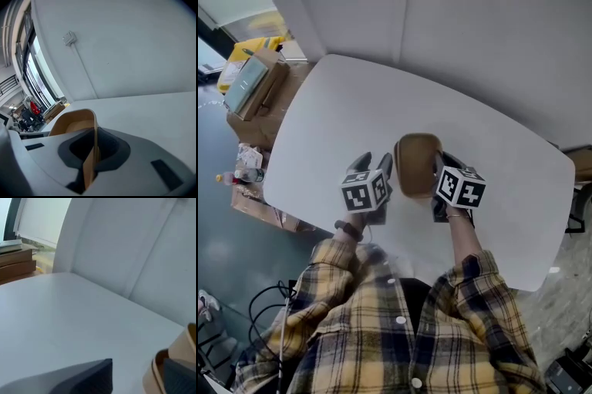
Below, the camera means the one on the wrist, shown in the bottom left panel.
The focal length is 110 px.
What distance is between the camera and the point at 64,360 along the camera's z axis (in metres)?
0.180

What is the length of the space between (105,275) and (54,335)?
321 millimetres

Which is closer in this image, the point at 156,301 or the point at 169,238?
the point at 169,238

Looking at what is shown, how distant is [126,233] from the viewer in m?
0.379

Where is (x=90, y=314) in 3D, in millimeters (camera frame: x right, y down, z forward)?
(-20, 48, 302)

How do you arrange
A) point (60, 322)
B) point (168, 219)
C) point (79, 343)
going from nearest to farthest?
point (79, 343) → point (60, 322) → point (168, 219)

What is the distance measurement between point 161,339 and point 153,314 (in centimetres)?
12.6

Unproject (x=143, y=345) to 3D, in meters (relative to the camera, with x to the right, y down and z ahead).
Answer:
(0.106, 0.124, 0.237)

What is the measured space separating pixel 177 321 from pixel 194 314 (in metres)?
0.093

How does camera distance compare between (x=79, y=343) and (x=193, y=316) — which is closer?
(x=79, y=343)

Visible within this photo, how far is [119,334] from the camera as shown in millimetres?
258

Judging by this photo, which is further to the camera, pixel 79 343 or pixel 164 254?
pixel 164 254

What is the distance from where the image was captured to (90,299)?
36.1 cm

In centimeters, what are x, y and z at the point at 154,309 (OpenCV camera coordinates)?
(24.4, 6.0, 43.2)

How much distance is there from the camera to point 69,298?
0.339 meters

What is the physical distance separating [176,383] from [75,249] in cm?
51.3

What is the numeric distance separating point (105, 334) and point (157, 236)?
0.379m

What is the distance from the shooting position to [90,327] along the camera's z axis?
0.259 meters

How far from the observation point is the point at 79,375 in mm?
60

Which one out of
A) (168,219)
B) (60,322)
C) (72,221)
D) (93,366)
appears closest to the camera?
(93,366)

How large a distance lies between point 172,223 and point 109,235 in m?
0.242

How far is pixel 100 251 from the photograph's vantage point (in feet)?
1.443

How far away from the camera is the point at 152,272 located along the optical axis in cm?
39.1
